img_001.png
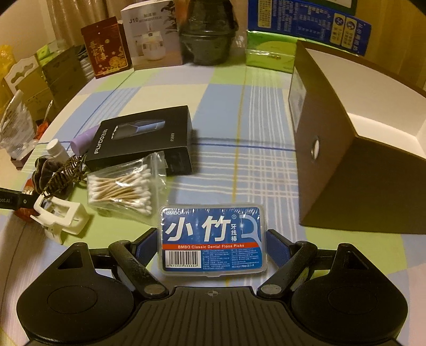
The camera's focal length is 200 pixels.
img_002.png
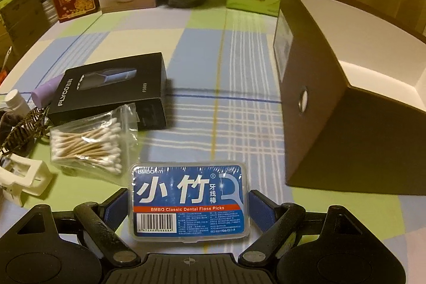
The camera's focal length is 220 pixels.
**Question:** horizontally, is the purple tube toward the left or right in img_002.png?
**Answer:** left

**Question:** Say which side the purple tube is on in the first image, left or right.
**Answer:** left

